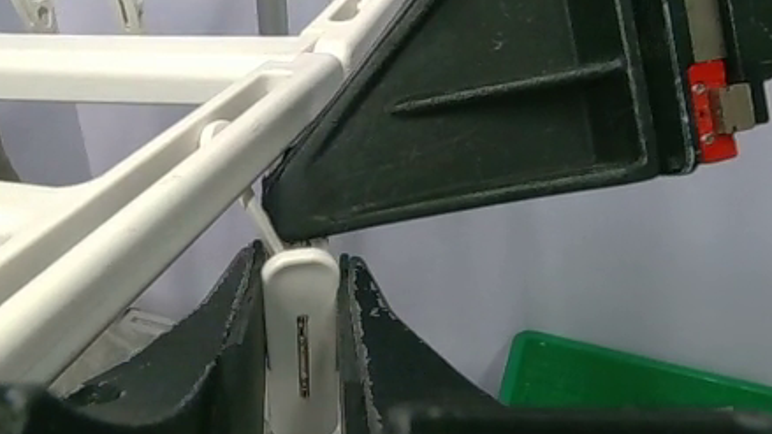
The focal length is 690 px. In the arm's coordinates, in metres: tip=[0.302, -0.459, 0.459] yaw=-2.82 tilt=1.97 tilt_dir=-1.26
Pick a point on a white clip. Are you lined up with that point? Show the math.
White clip: at (301, 359)
Where the gripper would land, going straight down: (309, 268)
Offset right in the picture ~ -0.001 m
Offset up in the picture ~ -0.025 m
Picture right, in the arm's axes = (cos(yaw), sin(yaw)) = (cos(-2.82), sin(-2.82)) = (-0.949, -0.316)
Picture up, in the arm's axes = (-sin(yaw), cos(yaw)) = (0.316, -0.949)
Move = offset right * picture right + offset up * picture up = -0.001 * (-0.949, -0.316) + (-0.025) * (0.316, -0.949) = (-0.007, 0.024) m
New position = tip + move = (0.302, -0.459) + (-0.007, 0.024) = (0.295, -0.435) m
Length of the move = sqrt((-0.007)**2 + 0.024**2) = 0.025 m
Lined up (within 0.02 m)? 0.025 >= 0.02, so no
